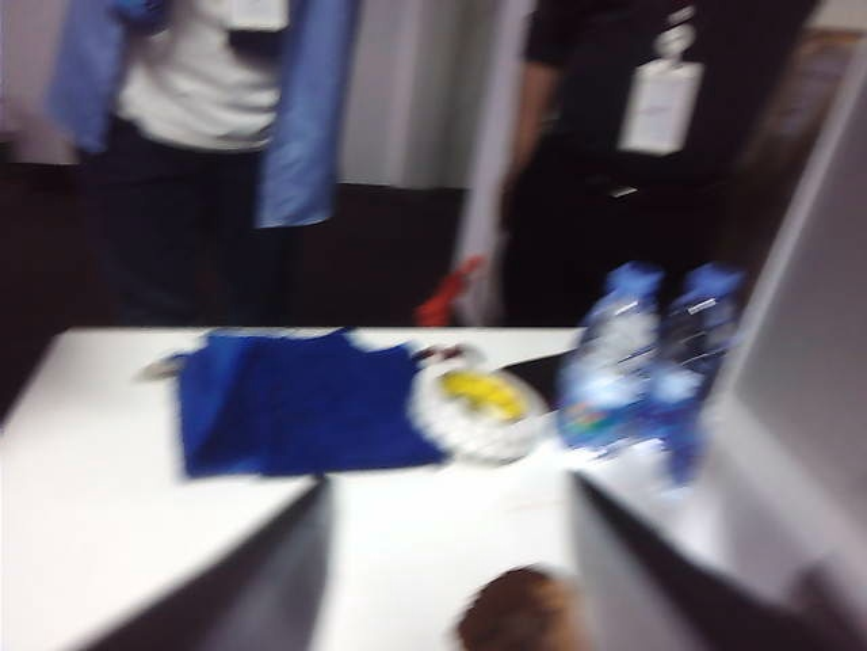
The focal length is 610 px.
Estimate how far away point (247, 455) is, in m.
0.462
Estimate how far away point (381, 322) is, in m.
2.148
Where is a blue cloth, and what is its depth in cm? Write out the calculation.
Location: (272, 406)
Edges: (180, 405), (407, 402)
Apparent size = √((407 - 180)² + (405 - 402)²) = 227 px
Physical size ≈ 18.5 cm
Distance from the camera = focal length · physical size / apparent size = 610 · 18.5 / 227 = 49.7 cm
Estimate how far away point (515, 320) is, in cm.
115.0
